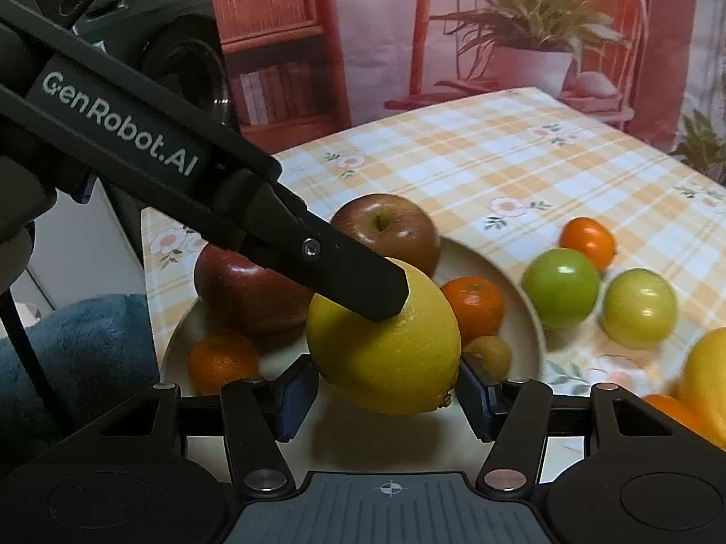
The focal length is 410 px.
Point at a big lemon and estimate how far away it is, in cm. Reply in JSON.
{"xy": [397, 365], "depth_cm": 12.1}
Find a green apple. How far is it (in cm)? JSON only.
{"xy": [561, 281], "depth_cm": 19.9}
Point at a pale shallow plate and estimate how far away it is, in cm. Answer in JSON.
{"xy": [339, 436], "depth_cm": 17.9}
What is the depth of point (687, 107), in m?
0.587
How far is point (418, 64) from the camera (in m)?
0.611
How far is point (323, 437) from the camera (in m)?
0.179
